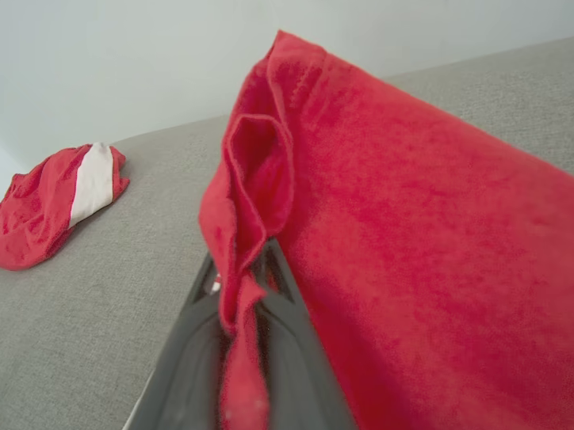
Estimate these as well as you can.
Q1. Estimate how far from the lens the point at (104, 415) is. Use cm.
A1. 20.5 centimeters

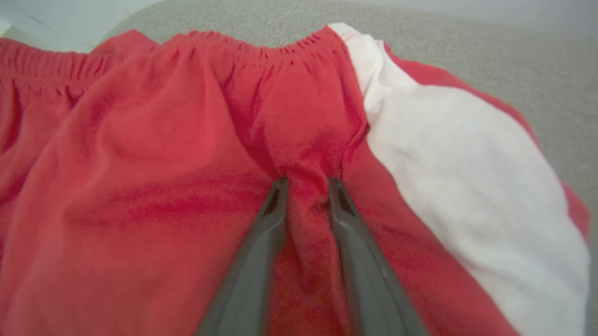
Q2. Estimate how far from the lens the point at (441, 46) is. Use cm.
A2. 13.3 centimeters

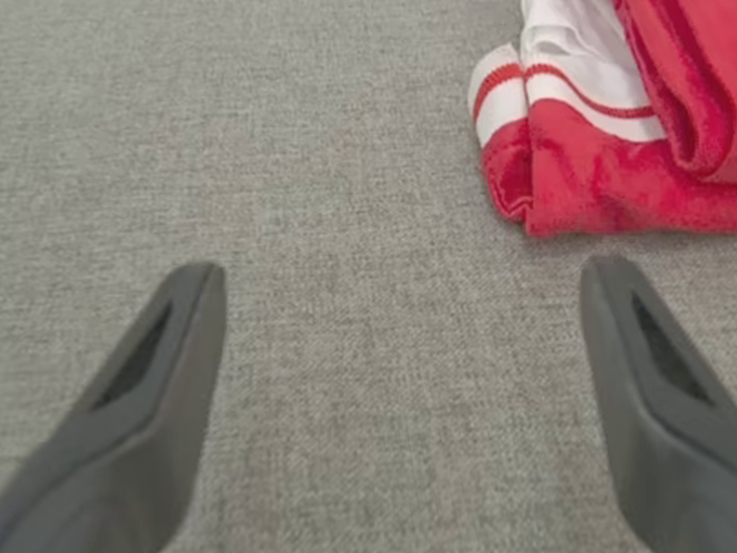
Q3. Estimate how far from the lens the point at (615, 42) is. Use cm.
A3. 20.1 centimeters

